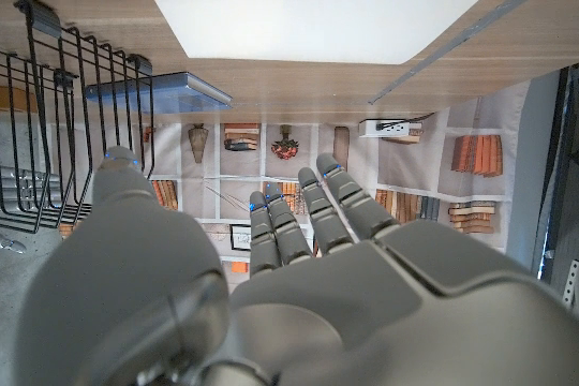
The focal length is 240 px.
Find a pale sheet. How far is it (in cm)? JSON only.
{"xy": [315, 27], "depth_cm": 25.9}
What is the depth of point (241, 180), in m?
0.893
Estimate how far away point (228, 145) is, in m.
0.880
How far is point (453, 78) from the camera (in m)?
0.412
